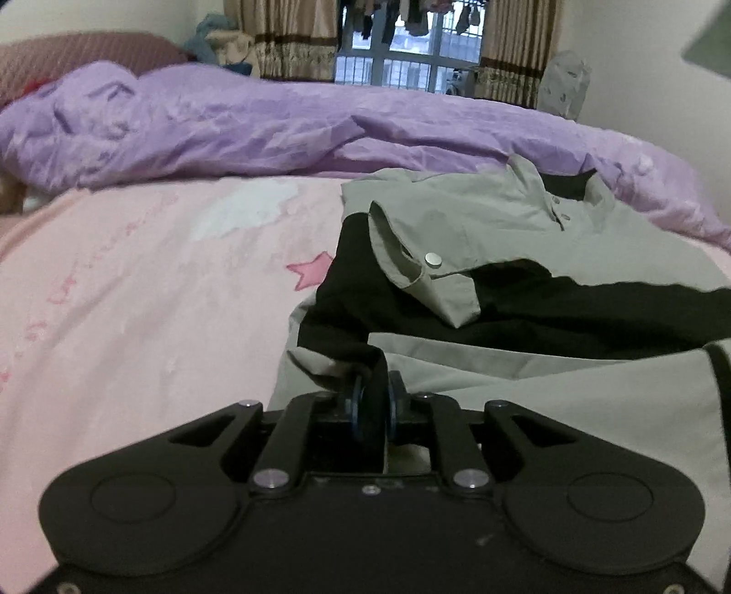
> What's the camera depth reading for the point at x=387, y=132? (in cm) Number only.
46.2
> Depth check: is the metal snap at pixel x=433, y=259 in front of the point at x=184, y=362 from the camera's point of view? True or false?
false
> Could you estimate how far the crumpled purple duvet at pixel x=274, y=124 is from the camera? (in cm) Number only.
45.2
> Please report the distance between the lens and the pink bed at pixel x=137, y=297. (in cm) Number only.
22.3
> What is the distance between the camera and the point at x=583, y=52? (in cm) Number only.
164.8
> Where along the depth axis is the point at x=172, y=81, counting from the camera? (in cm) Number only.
93.6
